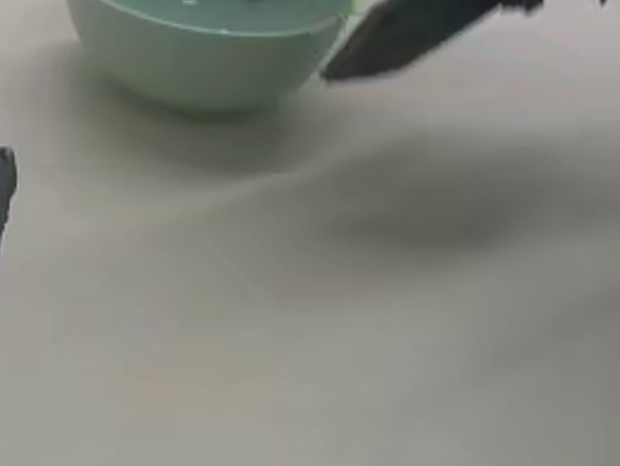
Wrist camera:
Prompt: Work out how far the bowl at (198,8) is from the spot at (618,73). (Unit: centimetres)
Response: about 25.9cm

Prompt: What's the distance to the bowl at (198,8) from the camera position? (Unit: centimetres)
Response: about 44.8cm

Prompt: Which one's nearer, the spot at (558,445) or the spot at (54,82)?
Response: the spot at (558,445)

Prompt: How far is the spot at (332,320) from where the picture was taken? (Unit: centimetres)
Response: about 33.0cm

Prompt: Which one is more distant from the lens: the spot at (373,366) or the spot at (303,51)?
Response: the spot at (303,51)

Prompt: Which has the larger distance to the camera, the spot at (349,239) or the spot at (618,73)?
Response: the spot at (618,73)

